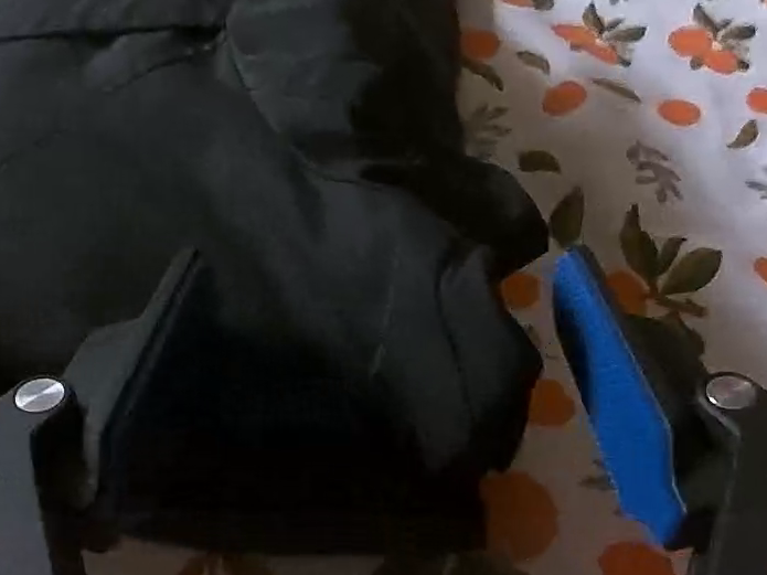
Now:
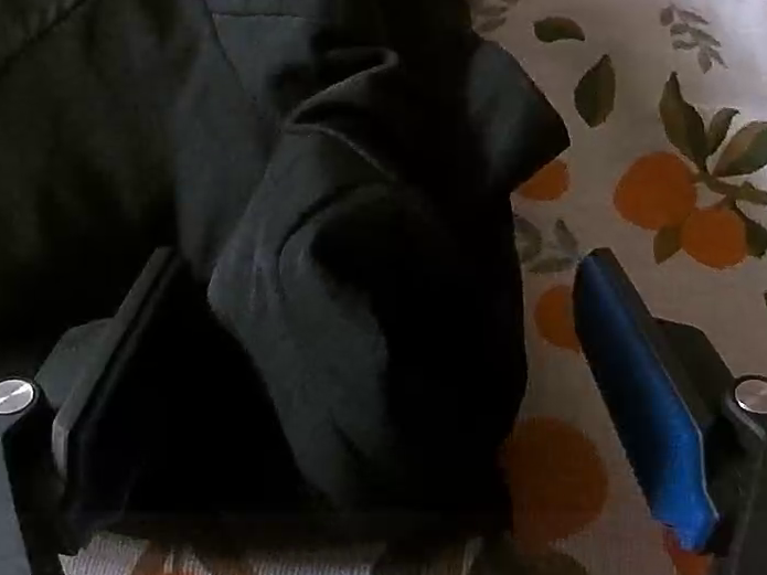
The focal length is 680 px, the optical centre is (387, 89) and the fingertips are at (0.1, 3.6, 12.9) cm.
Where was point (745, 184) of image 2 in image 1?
[687, 301]
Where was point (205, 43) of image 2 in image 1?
[244, 131]
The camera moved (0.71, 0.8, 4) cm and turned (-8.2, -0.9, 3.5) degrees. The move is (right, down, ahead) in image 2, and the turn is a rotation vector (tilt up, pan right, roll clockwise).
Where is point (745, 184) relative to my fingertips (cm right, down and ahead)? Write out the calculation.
Same point in image 1: (687, 301)
Lens distortion: large, but it has little effect on this depth
With the camera's turn undone = (687, 301) rotated by (8.2, 0.9, -3.5) degrees = (699, 181)
Disparity in x = 699 - 745 = -46 px
Pixels from centre = 699 - 387 = 312 px
Depth = (focal length * move right - pixels from centre * move ahead) / disparity = (680 * 0.71 - 312 * 4) / (-46) = (482.8 - 1248) / (-46) = -765.2 / (-46) = 16.6 cm
Right of the camera: about 9.8 cm
Down from the camera: about 2.6 cm
Offset = (right, down, depth) - fingertips = (9.8, 2.6, 16.6) - (0.1, 3.6, 12.9) = (9.7, -1.0, 3.7) cm
Between the fingers? no
